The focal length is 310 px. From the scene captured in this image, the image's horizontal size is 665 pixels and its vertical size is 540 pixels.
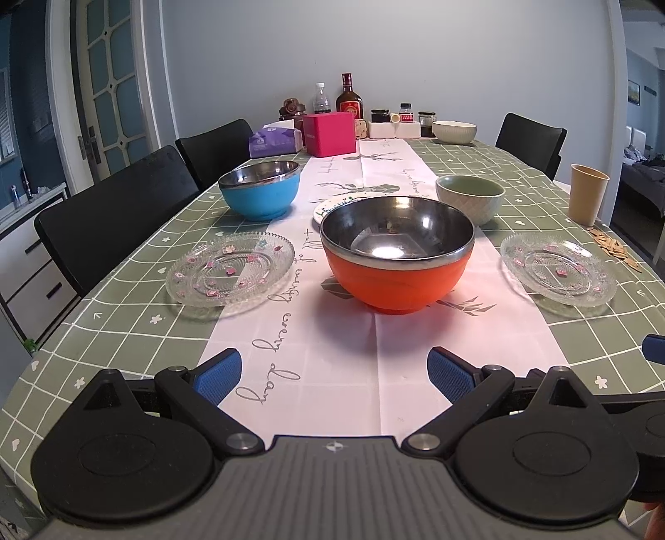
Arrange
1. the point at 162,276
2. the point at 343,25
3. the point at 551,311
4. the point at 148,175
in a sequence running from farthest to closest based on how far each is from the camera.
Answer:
the point at 343,25
the point at 148,175
the point at 162,276
the point at 551,311

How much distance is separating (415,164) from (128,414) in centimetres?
71.5

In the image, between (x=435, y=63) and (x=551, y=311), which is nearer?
(x=551, y=311)

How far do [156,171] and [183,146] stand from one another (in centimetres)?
15.7

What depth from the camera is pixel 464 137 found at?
0.826 metres

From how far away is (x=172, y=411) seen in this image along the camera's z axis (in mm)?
76

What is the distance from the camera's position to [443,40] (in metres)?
0.856

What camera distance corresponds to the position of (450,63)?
905 millimetres

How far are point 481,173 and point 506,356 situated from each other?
1.724 ft

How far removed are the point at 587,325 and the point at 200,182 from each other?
814 mm

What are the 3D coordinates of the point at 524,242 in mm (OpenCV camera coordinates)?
(238, -44, 334)

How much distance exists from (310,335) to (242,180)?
323 mm

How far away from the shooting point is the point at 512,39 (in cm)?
79.1

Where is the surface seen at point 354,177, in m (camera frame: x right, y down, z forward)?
(0.042, -0.197, 0.593)

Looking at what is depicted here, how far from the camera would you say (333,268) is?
0.236m

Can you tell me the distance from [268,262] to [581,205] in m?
0.478

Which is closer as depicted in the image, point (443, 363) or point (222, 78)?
point (443, 363)

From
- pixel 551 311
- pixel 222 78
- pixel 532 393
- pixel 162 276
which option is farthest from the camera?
pixel 222 78

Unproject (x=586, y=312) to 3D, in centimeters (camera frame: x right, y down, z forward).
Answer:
(24.4, 3.4, 22.4)

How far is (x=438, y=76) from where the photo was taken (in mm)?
940

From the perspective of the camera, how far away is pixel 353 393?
7.74 inches

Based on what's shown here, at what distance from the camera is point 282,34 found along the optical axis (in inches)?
35.36

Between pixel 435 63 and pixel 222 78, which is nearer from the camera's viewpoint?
pixel 435 63
